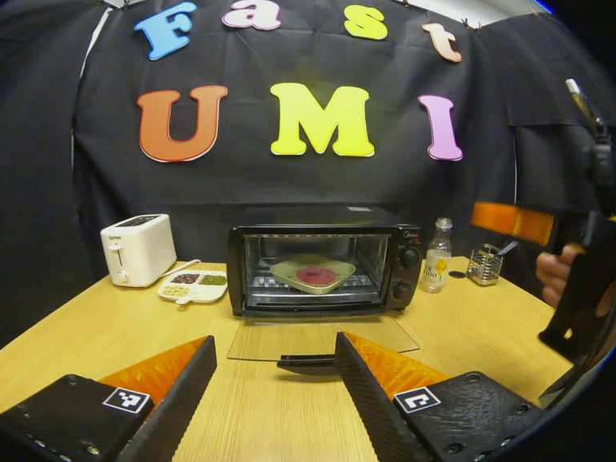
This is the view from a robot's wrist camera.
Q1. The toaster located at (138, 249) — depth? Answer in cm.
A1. 50 cm

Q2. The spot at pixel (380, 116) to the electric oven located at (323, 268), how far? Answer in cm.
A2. 64 cm

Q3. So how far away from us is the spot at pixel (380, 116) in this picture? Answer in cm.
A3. 79 cm

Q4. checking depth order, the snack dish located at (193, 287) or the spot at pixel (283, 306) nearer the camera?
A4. the spot at pixel (283, 306)

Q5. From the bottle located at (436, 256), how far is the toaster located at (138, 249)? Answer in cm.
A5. 69 cm

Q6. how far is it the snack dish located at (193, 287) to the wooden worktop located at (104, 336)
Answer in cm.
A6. 25 cm

